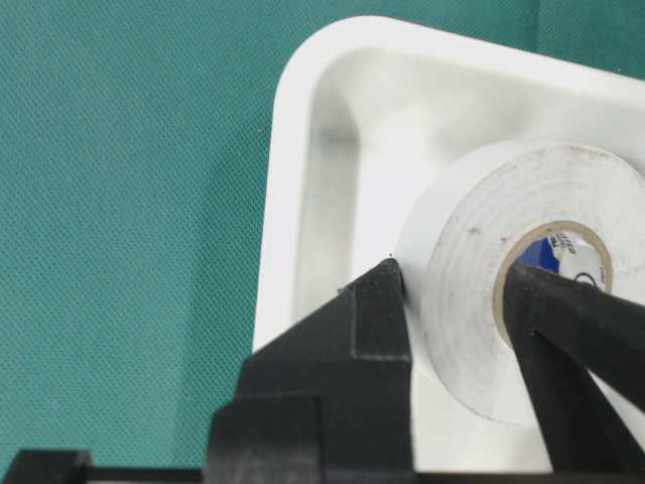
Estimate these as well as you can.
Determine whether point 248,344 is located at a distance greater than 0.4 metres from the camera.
no
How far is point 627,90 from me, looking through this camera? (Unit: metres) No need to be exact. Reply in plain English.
Seen from the camera, point 627,90 lies at a depth of 0.21 metres.
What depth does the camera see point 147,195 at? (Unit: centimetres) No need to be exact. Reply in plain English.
The camera sees point 147,195 at a depth of 21 centimetres.
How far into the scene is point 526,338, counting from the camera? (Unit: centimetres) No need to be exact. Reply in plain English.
The depth of point 526,338 is 14 centimetres.
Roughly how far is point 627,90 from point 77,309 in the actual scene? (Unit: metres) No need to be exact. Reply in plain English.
A string stretched from point 627,90 to point 77,309 would measure 0.19 metres.
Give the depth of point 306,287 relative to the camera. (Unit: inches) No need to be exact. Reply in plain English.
The distance from the camera to point 306,287 is 9 inches.
